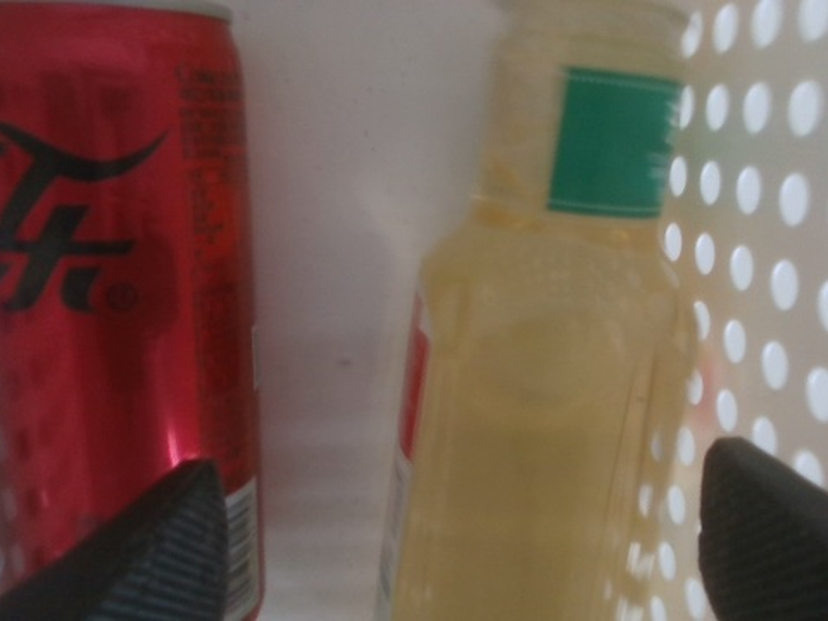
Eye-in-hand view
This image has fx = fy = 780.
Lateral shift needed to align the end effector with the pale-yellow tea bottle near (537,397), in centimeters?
Around 1.4 centimeters right.

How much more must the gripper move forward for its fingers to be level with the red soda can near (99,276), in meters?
Roughly 0.038 meters.

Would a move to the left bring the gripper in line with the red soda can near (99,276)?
Yes

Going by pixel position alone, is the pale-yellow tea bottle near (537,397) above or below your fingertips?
The pale-yellow tea bottle near (537,397) appears above the fingertips in the photo.

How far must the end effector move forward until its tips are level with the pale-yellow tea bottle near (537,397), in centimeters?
Looks like 3.5 centimeters.

